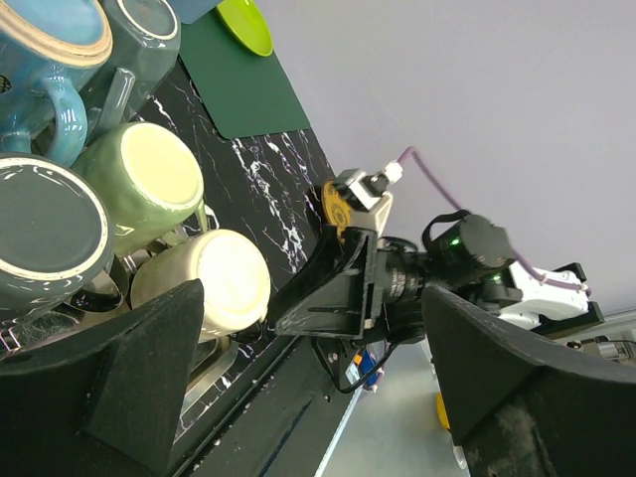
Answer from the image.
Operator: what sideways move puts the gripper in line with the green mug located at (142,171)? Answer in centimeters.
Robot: 12.3 cm left, roughly.
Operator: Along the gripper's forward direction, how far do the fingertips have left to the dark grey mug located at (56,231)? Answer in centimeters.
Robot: 5.7 cm more.
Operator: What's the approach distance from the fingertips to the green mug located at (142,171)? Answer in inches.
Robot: Roughly 5.1 in.
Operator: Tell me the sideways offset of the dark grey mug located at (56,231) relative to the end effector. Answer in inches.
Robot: Maybe 5.6 in left.
